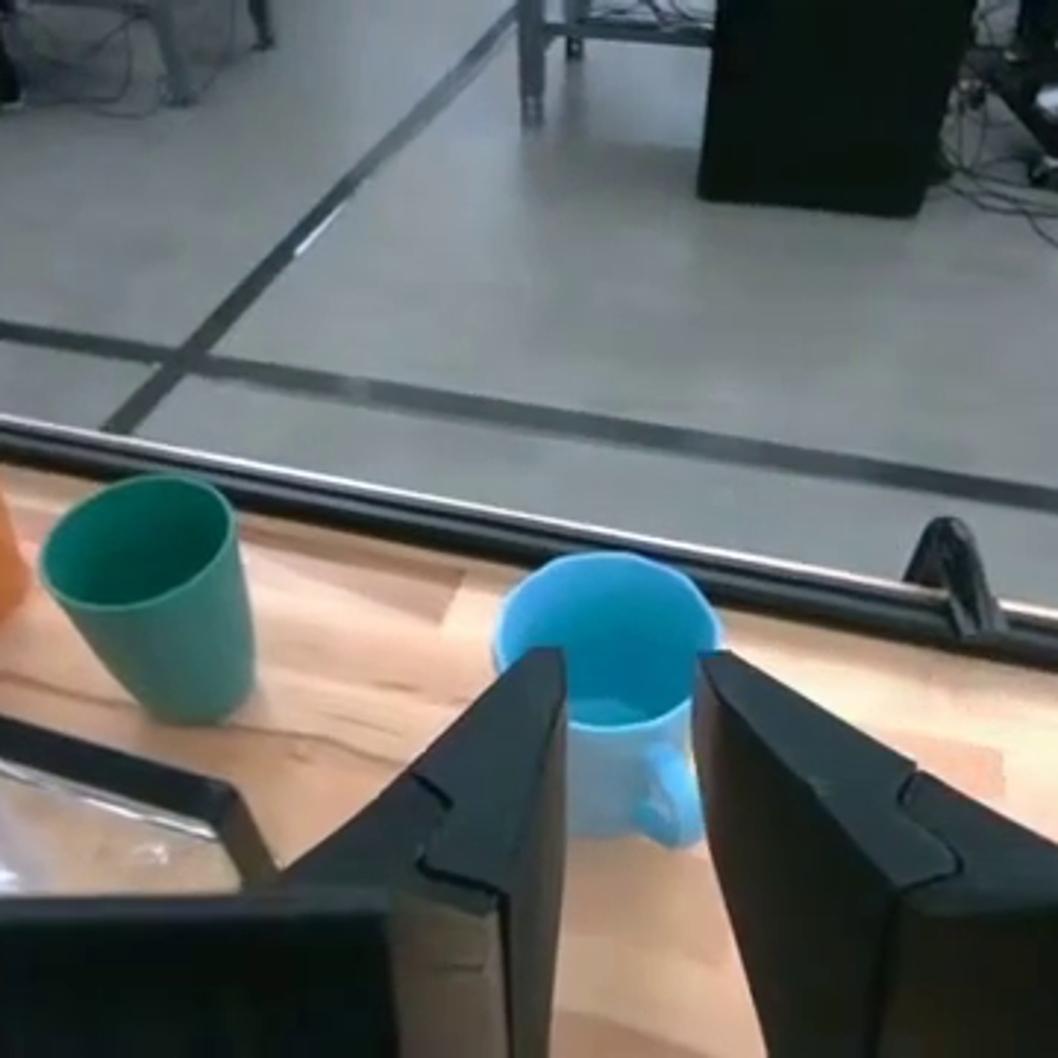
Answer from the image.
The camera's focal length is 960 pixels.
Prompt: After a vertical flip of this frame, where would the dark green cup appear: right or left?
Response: left

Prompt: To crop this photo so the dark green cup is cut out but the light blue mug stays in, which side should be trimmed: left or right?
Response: left

